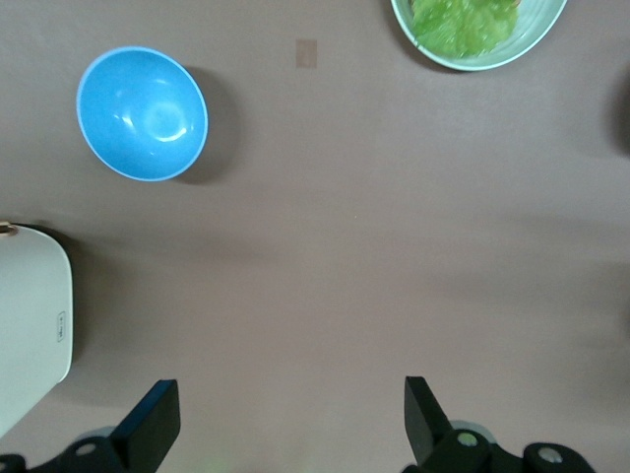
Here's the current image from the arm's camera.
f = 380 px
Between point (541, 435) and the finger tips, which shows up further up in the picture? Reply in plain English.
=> In the picture, the finger tips appear further up.
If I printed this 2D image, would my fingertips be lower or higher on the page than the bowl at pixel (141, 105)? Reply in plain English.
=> In the 2D image, the fingertips appear lower than the bowl at pixel (141, 105).
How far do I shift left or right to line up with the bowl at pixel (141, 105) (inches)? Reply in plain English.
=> Estimate: 7.6 inches left.
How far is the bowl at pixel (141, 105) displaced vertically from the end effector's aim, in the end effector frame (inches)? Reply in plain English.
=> Estimate: 7.6 inches up.
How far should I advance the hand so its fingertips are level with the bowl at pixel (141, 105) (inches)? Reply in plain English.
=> About 11.4 inches, forward only.
